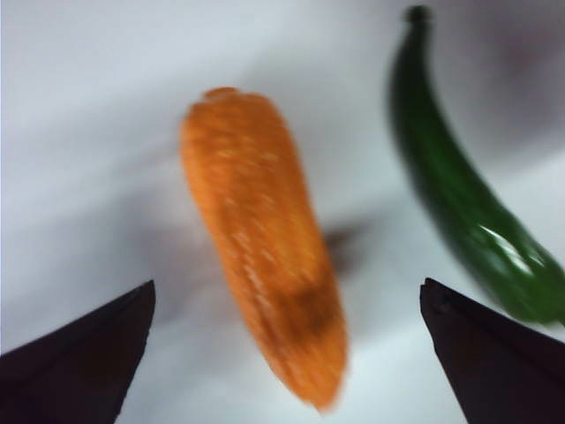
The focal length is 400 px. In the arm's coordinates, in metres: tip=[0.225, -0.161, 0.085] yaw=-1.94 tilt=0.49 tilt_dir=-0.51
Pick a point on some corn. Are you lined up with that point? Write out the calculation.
Corn: pixel (266, 239)
Spot straight below the gripper: (286, 291)
Gap right in the picture ≈ -0.007 m
Gap up in the picture ≈ 0.019 m
Picture right, in the arm's axes = (cos(yaw), sin(yaw)) = (cos(-1.94), sin(-1.94)) = (-0.361, -0.933)
Picture up, in the arm's axes = (-sin(yaw), cos(yaw)) = (0.933, -0.361)
Move = gap right · picture right + gap up · picture up = -0.007 · (-0.361, -0.933) + 0.019 · (0.933, -0.361) = (0.020, 0.000) m
New position = tip + move = (0.225, -0.161) + (0.020, 0.000) = (0.245, -0.161) m
Length of the move = √(0.020² + 0.000²) = 0.02000 m
Lined up (within 0.02 m)? 0.02000 ≥ 0.02, so no
